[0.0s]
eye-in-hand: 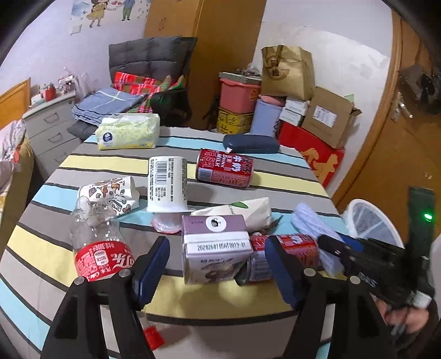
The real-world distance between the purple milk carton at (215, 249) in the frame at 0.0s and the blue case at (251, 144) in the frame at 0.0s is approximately 0.302 m.
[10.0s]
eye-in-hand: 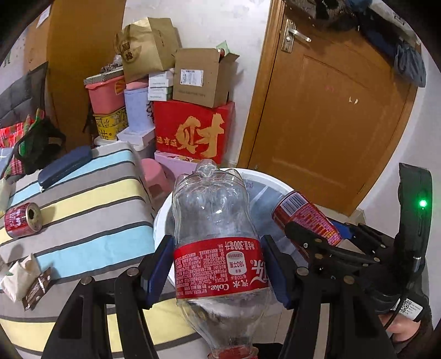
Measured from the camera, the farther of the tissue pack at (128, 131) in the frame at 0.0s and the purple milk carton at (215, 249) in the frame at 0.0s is the tissue pack.
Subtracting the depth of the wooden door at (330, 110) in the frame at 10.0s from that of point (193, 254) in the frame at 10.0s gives -0.527 m.
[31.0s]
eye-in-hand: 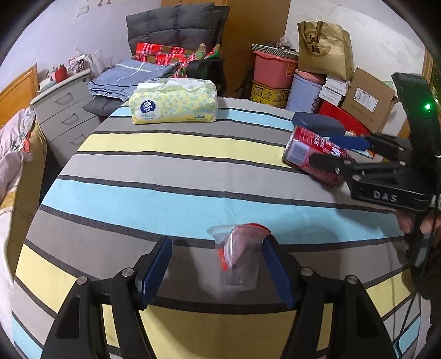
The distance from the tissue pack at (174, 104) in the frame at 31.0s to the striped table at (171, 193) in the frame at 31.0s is 0.142 m.
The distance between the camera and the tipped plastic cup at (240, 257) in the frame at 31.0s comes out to 0.116 m.
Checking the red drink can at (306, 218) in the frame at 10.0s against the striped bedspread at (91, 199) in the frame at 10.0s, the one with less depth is the red drink can.
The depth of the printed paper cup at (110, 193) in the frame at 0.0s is 0.179 m.
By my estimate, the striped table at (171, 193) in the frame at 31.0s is 0.157 m from the camera.
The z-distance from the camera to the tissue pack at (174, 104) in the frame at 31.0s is 0.214 m.
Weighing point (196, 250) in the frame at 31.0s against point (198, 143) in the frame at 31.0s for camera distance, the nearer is point (196, 250) in the frame at 31.0s.
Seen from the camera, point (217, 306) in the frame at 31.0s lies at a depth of 0.100 m.
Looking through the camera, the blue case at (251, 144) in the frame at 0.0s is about 0.366 m away.
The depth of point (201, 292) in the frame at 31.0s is 0.106 m.
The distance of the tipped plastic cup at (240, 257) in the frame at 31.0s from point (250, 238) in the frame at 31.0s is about 0.016 m.
